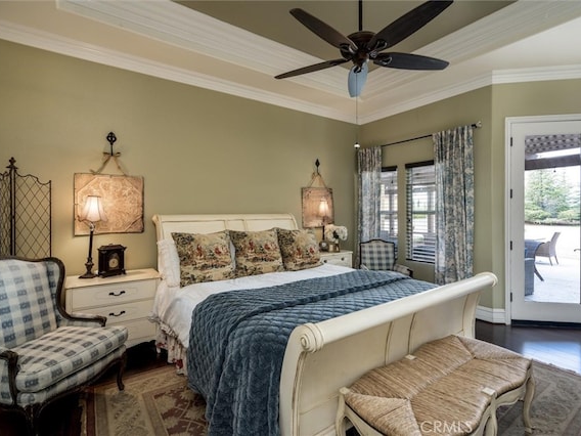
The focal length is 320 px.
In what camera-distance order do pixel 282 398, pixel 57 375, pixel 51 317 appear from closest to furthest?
pixel 282 398 → pixel 57 375 → pixel 51 317

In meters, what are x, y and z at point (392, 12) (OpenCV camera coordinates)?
(0.98, -1.98, 3.03)

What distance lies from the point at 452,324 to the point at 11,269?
3341 millimetres

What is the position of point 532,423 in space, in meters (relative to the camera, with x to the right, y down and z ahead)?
(1.60, 1.36, 2.06)

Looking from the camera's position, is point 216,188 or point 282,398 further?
point 216,188

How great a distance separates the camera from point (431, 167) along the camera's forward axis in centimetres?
445

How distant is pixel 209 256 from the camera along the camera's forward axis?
10.1 ft

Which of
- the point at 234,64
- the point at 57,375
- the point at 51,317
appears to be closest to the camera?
the point at 57,375

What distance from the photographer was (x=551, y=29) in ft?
9.29

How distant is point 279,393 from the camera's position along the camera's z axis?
5.08ft

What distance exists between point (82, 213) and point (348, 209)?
12.4ft

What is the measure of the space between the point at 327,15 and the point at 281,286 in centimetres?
265

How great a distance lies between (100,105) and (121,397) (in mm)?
2720

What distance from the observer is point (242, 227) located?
12.8ft

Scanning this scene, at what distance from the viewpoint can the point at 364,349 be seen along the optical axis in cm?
179

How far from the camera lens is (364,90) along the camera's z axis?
452 centimetres

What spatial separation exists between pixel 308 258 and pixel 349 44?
7.21ft

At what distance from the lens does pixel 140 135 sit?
3465mm

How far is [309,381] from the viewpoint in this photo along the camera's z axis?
156cm

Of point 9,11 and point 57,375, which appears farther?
point 9,11

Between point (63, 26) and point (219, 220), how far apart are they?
2297 mm

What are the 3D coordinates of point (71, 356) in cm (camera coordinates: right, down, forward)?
(-142, 90, 206)

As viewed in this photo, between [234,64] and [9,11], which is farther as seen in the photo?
[234,64]
